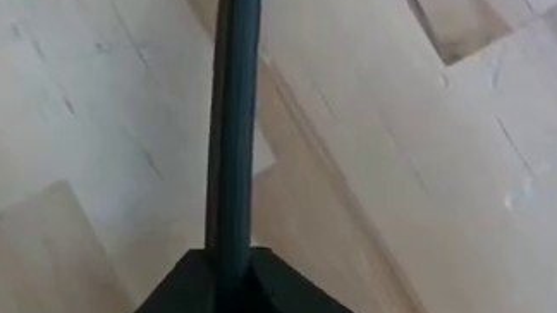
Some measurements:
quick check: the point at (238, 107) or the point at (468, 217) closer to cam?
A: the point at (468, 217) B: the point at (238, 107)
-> B
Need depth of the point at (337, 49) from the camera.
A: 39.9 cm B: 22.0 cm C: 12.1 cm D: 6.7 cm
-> C
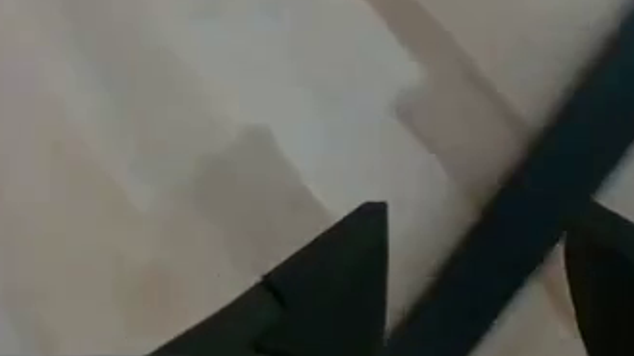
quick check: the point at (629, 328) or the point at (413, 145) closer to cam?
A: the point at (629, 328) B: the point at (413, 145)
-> A
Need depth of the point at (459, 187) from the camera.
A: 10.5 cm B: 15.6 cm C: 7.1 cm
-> B
